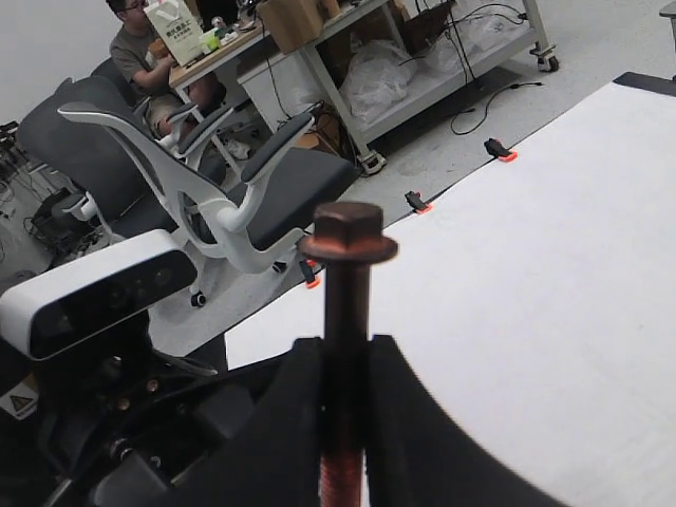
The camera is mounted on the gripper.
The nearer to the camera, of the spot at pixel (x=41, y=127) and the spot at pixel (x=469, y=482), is the spot at pixel (x=469, y=482).
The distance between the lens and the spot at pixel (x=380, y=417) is 0.08 m.
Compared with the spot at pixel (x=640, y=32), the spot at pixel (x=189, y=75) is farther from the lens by 0.53 m.
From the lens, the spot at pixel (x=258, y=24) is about 2.54 m away.
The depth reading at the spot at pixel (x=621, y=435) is 0.34 m.
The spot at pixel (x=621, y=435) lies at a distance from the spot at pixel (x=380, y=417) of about 0.33 m.
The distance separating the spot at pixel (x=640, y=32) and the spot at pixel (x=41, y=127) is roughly 2.48 m.
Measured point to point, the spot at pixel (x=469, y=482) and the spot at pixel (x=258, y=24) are 2.72 m apart.
